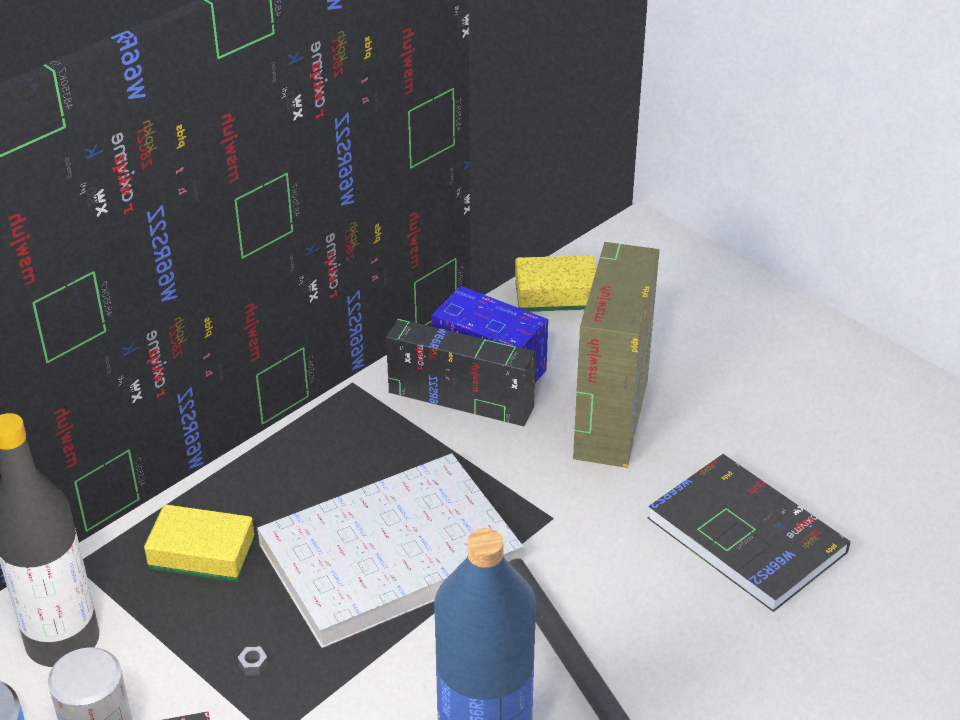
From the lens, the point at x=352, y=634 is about 1.67 metres away.
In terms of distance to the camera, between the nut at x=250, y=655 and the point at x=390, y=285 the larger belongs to the point at x=390, y=285.
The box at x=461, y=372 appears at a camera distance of 1.89 metres.
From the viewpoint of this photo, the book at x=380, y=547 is 1.72 metres away.
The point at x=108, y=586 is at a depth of 1.72 metres.
